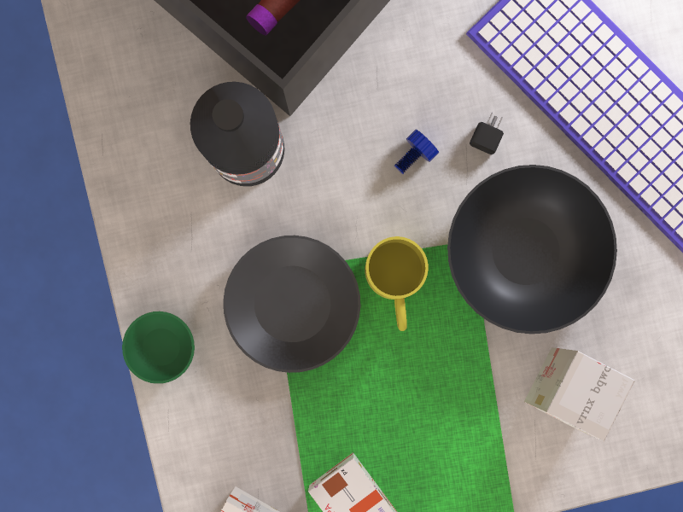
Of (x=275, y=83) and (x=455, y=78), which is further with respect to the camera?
(x=455, y=78)

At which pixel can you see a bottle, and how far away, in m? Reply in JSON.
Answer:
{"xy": [238, 133], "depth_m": 1.578}

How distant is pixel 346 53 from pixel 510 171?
0.243 metres

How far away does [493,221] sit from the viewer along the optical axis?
6.062 ft

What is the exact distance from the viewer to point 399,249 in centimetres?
184.9

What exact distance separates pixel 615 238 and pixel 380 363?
1.002 feet

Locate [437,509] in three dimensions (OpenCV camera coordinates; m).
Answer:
(0.111, 0.293, 1.841)

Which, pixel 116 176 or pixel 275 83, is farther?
pixel 116 176

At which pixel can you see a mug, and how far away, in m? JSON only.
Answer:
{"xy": [396, 272], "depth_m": 1.848}

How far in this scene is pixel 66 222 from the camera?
8.945 ft

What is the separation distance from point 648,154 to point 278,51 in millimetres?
445

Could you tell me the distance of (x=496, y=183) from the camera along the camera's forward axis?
1.813 meters

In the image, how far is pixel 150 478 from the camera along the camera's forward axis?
2709mm

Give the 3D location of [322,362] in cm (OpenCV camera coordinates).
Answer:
(-2.2, 12.1, 182.5)

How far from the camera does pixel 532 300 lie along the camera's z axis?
72.42 inches

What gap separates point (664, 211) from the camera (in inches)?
72.44

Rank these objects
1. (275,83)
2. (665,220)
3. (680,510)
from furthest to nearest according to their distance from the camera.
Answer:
(680,510)
(665,220)
(275,83)

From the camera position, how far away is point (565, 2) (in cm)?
185.0

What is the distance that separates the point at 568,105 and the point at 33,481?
50.89 inches
